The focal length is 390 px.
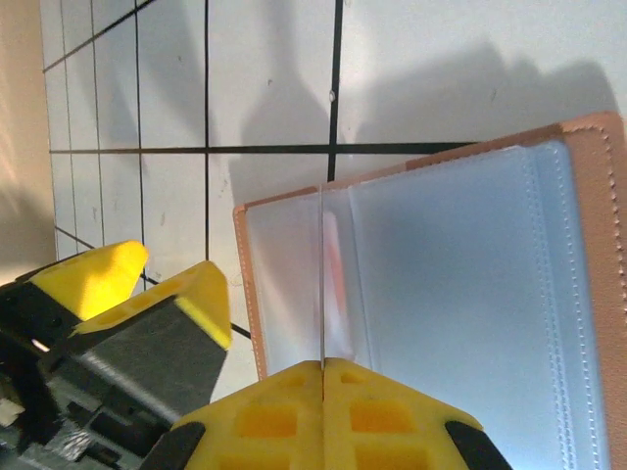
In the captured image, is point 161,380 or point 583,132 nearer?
point 583,132

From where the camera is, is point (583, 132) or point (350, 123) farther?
point (350, 123)

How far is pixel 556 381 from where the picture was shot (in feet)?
0.33

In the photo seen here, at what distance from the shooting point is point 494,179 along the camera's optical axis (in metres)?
0.11

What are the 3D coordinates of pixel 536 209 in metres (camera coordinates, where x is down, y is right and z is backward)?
(-0.008, 0.059, -0.101)

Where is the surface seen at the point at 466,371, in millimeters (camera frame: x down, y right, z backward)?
(41, 47, -118)

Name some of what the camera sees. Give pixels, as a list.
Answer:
- thin credit card [322,275]

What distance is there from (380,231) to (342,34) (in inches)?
3.06

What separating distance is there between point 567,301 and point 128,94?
319 millimetres

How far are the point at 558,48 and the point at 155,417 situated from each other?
17.7 cm

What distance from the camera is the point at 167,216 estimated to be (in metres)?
0.27

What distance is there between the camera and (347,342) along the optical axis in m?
0.15

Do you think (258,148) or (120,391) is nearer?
(120,391)

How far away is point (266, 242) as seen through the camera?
0.611 feet

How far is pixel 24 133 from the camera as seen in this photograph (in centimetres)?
55.4

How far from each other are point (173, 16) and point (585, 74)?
233 millimetres

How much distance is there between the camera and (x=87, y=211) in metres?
0.41

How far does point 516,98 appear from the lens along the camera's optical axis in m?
0.11
